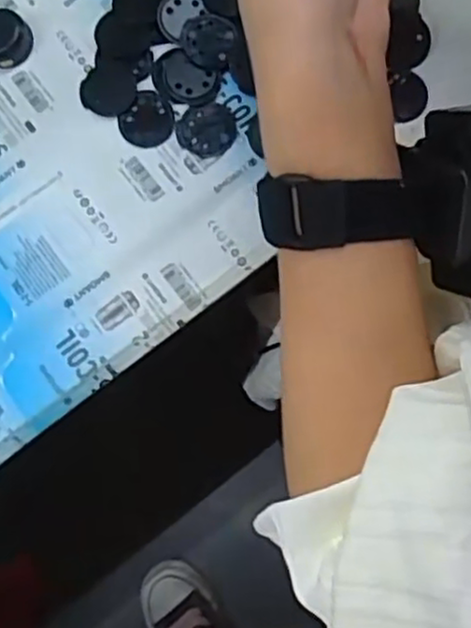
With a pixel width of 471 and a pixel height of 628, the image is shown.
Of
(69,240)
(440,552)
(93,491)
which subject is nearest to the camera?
(440,552)

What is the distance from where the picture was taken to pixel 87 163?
36.8cm

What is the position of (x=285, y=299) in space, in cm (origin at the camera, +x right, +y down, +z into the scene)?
(1.7, -0.6, 24.2)

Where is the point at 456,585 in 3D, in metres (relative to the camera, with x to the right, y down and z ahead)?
(0.059, 0.071, 0.191)

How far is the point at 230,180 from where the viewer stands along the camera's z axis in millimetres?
361

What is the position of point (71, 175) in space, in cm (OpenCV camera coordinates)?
(-8.6, -7.4, 36.7)

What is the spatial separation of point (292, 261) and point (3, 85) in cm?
22.5

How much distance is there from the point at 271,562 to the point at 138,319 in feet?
2.528

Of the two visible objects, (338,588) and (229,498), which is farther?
(229,498)

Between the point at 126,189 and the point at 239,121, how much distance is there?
69mm

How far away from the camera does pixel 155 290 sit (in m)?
0.357

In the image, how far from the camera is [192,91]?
0.364 m

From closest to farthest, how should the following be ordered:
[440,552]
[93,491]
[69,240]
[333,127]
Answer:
[440,552]
[333,127]
[69,240]
[93,491]

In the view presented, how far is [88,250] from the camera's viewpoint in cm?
36.1

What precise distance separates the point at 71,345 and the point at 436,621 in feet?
0.724

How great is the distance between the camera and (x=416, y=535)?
0.211 metres

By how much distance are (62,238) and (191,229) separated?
66 millimetres

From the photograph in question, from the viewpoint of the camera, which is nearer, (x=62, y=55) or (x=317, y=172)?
(x=317, y=172)

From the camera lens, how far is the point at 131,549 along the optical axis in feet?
3.428

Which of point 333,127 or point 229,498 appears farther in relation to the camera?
point 229,498

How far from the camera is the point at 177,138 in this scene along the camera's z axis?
36.5 cm

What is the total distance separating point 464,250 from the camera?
9.63 inches

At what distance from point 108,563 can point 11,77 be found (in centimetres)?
81.7
